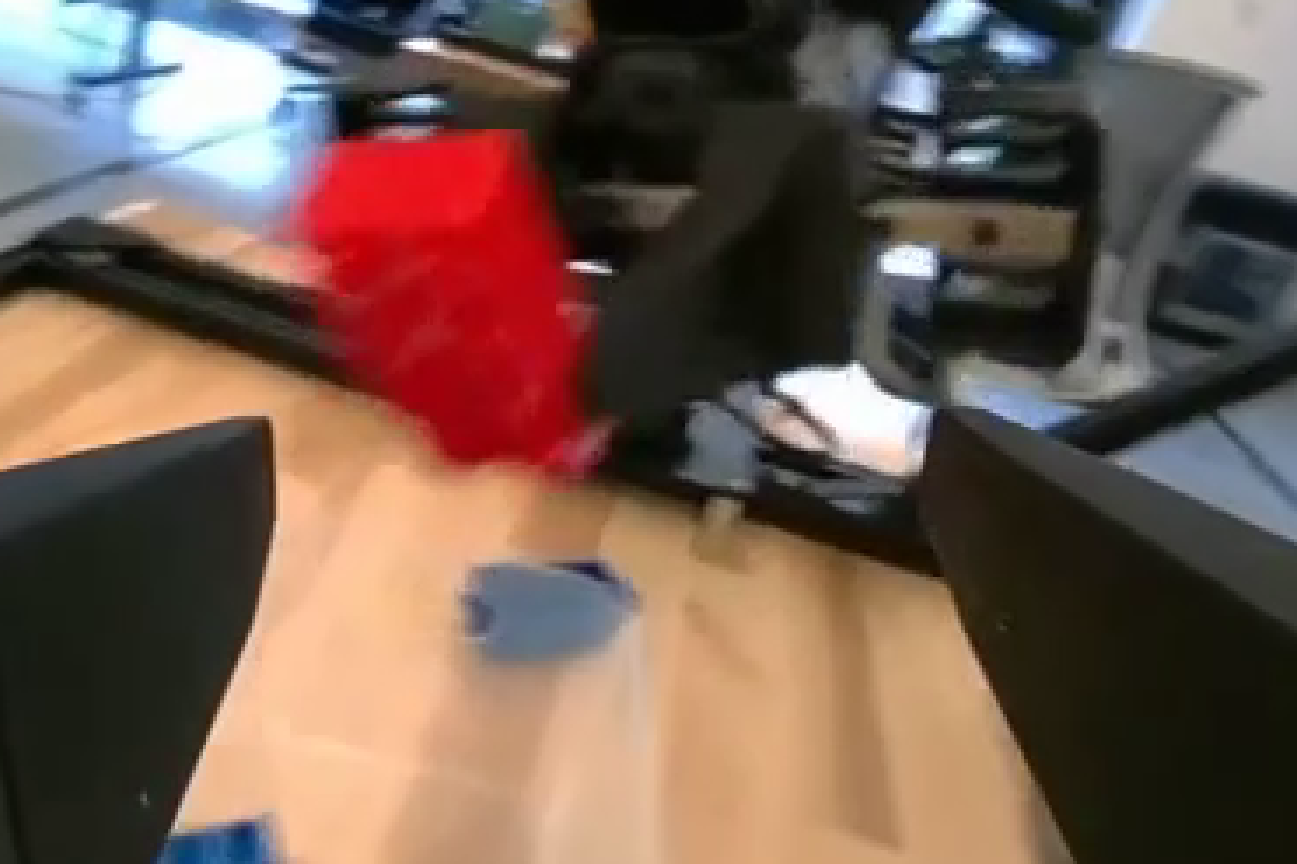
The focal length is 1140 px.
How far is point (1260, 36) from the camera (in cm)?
373.3
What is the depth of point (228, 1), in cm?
444.8
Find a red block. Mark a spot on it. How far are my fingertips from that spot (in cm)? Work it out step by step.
Where the fingertips would meet: pixel (602, 464), depth ≈ 11.0 cm
Red block: pixel (428, 222), depth ≈ 16.8 cm
Forward = object depth - fingertip depth = 16.8 - 11.0 = 5.8 cm
Right of the fingertips ≈ -2.0 cm
Down from the fingertips ≈ -2.6 cm
Total distance = sqrt(forward^2 + right^2 + down^2) = sqrt(5.8^2 + (-2.0)^2 + (-2.6)^2) = 6.7 cm
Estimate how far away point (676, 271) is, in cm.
20.8
